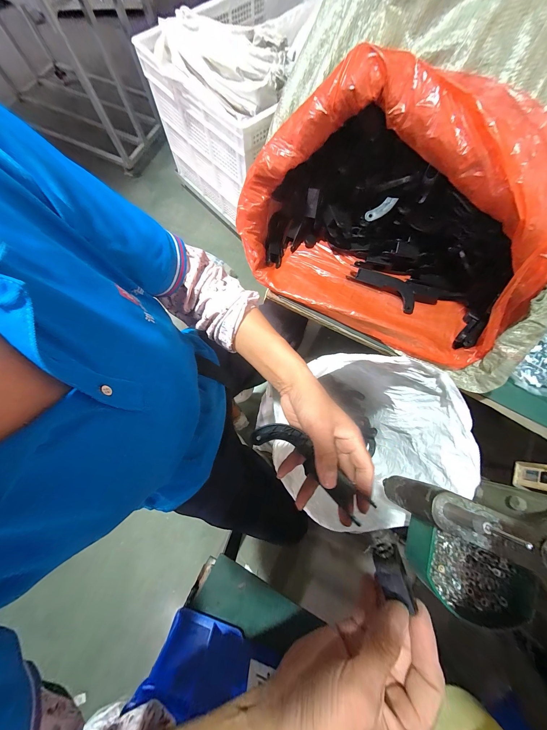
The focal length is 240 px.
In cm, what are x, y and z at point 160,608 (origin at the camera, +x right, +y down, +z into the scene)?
(-47.6, 102.7, 102.4)

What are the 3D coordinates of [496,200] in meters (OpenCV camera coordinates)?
(0.284, -0.210, 0.310)

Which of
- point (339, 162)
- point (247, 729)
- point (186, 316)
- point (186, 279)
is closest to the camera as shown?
point (247, 729)

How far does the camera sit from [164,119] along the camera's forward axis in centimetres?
94.7

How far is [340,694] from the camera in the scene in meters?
0.154

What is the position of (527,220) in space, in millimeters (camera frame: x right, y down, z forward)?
(300, -171, 287)

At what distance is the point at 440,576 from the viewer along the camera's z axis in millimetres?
315

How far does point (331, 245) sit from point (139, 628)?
1.504 m

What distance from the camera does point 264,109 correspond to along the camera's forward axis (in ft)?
2.458

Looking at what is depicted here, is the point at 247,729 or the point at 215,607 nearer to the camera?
the point at 247,729

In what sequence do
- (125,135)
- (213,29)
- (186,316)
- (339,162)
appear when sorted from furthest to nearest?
(125,135)
(213,29)
(339,162)
(186,316)

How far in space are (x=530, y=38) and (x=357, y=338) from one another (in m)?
0.394

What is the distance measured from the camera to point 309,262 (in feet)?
1.736

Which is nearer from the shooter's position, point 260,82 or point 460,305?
point 460,305

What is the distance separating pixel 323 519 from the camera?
0.398 meters

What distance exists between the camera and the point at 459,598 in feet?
1.003

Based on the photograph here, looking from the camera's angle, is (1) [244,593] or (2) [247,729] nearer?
(2) [247,729]

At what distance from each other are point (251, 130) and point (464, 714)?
1.303 metres

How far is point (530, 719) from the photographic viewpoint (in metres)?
0.357

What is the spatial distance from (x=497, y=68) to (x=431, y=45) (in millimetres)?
81

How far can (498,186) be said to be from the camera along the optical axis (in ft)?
0.970

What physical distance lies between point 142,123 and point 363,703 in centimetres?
178.6

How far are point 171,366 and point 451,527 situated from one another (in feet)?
1.102
